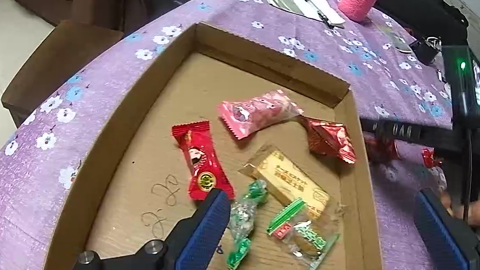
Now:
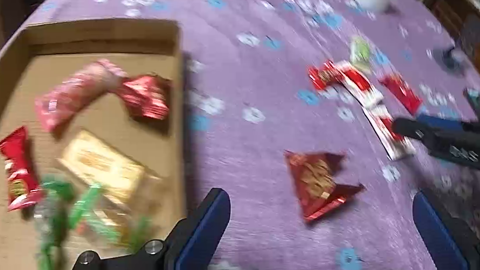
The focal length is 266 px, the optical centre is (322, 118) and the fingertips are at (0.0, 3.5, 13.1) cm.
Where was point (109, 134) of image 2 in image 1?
[294, 160]
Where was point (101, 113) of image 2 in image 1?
[285, 139]
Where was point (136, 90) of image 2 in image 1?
[331, 134]
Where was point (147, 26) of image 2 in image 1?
[325, 78]
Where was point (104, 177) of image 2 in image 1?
[299, 195]
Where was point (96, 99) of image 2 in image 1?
[277, 124]
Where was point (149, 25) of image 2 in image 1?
[327, 79]
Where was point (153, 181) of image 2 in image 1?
[336, 208]
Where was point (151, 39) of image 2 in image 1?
[320, 89]
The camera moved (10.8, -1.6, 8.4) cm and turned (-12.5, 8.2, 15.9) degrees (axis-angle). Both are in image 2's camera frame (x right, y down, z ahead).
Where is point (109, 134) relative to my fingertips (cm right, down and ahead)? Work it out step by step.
Match in image 1: (294, 160)
Lens distortion: too large to triangulate
Depth: about 15.7 cm
Right of the camera: about -16.5 cm
Down from the camera: about 1.2 cm
From the fingertips = (right, down, depth) - fingertips = (-16.5, 1.2, 15.7) - (0.0, 3.5, 13.1) = (-16.5, -2.3, 2.6) cm
Would the fingertips close on that exact spot? no
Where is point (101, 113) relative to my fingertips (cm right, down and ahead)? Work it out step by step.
Match in image 1: (285, 139)
Lens distortion: too large to triangulate
Depth: about 16.2 cm
Right of the camera: about -18.2 cm
Down from the camera: about -0.4 cm
From the fingertips = (right, down, depth) - fingertips = (-18.2, -0.4, 16.2) - (0.0, 3.5, 13.1) = (-18.2, -3.9, 3.1) cm
Would the fingertips close on that exact spot? no
